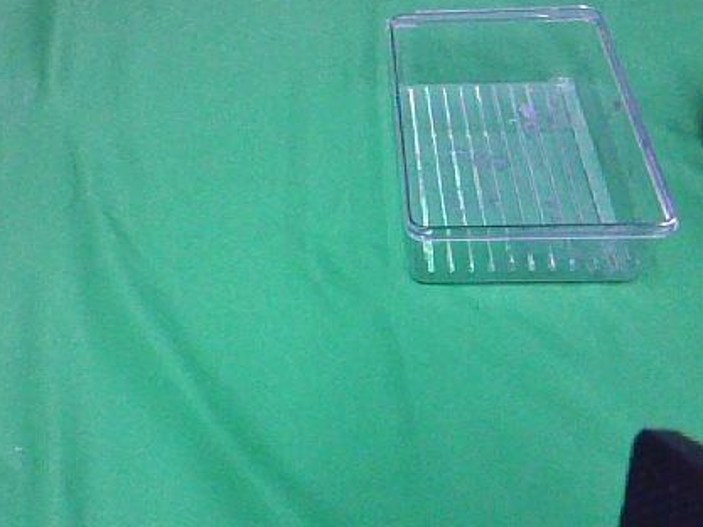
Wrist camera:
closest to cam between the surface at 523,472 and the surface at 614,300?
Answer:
The surface at 523,472
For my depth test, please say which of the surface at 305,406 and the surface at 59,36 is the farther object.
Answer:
The surface at 59,36
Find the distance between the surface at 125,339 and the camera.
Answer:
Around 42.7 centimeters
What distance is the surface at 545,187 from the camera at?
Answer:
Around 50.8 centimeters
